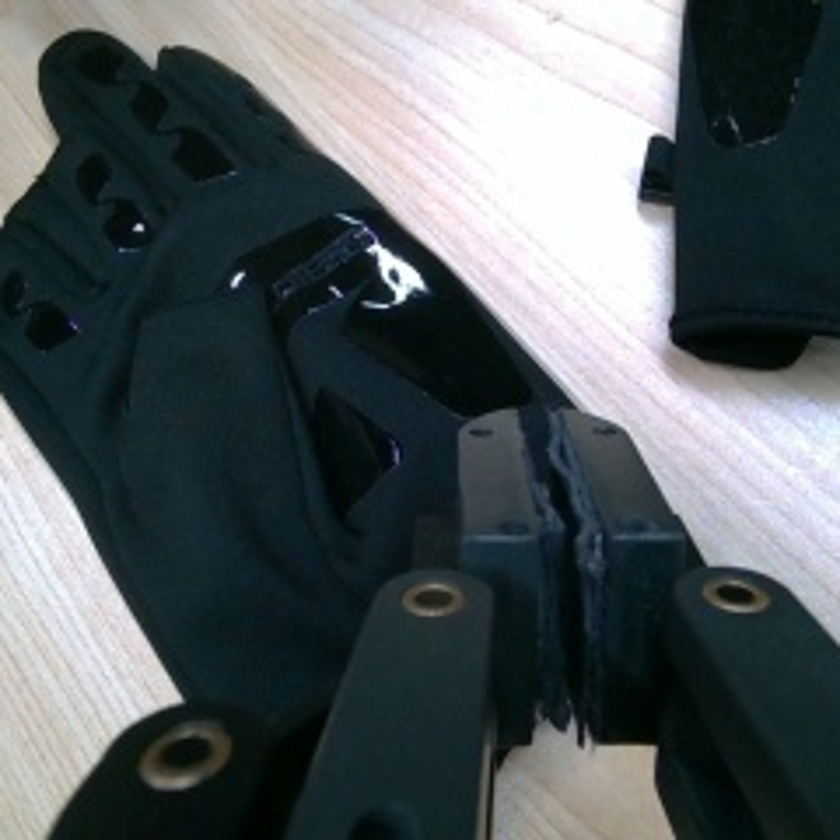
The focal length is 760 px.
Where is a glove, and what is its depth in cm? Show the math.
Location: (243, 358)
Endpoints: (69, 488), (364, 193)
Size in the image = sqrt((364 - 69)^2 + (488 - 193)^2) = 417 px
True size: about 9.6 cm
Distance = focal length * true size / size in the image = 760 * 9.6 / 417 = 17.5 cm
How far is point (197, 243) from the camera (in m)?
0.181
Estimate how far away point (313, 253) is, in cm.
17.6
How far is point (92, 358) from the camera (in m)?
0.175
